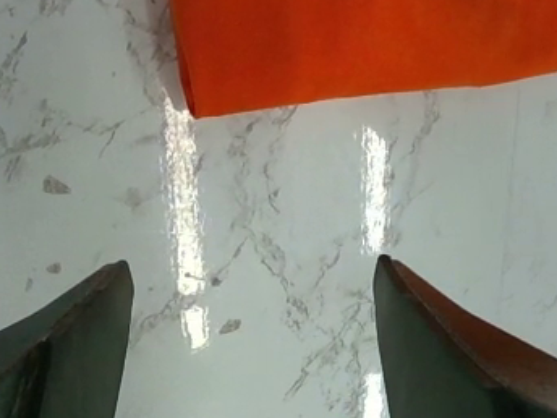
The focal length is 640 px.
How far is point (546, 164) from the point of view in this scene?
14.16 inches

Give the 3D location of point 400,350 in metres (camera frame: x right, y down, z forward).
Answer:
(0.024, 0.027, 0.125)

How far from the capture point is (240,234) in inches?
11.21

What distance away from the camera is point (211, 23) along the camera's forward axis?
0.750 ft

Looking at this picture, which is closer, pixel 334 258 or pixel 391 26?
pixel 391 26

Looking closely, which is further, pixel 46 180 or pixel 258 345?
pixel 258 345

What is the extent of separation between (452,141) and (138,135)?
0.162m

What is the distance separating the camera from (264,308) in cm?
30.2

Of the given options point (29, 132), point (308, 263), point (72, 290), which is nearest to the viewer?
point (72, 290)

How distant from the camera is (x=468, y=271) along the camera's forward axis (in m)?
0.356

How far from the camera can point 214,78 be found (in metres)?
0.236

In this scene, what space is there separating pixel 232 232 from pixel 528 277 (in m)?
0.197

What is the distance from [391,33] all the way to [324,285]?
12.6 centimetres

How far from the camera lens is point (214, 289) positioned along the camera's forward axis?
28.7 centimetres

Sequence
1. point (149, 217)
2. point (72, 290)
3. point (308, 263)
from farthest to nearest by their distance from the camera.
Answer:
point (308, 263) > point (149, 217) > point (72, 290)

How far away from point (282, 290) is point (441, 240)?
0.095 meters

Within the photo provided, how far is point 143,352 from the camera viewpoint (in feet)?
0.917

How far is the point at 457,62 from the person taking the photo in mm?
279

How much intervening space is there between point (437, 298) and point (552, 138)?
279 millimetres

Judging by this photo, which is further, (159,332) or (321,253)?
(321,253)

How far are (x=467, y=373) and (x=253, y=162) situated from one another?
0.658 ft

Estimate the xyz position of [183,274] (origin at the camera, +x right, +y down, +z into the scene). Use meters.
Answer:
(-0.042, 0.029, 0.278)

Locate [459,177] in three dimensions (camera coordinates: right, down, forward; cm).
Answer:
(9.4, -1.7, 33.3)
